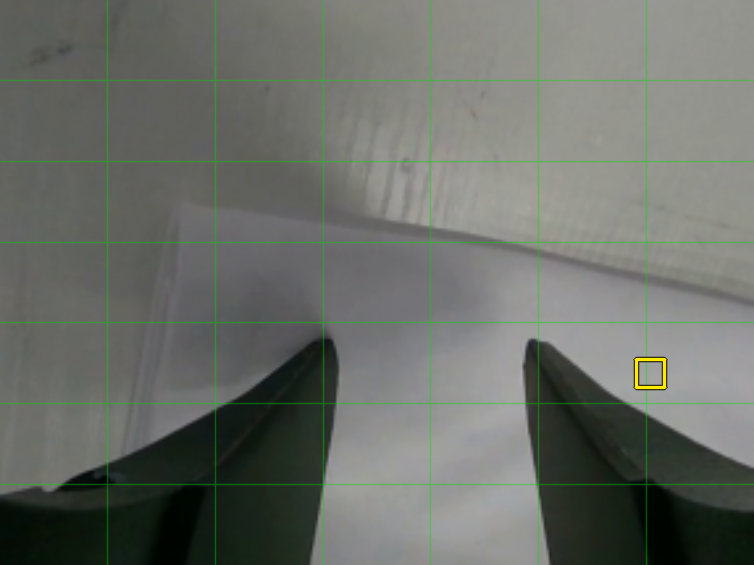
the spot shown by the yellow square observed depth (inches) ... 8.1
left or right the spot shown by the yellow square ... right
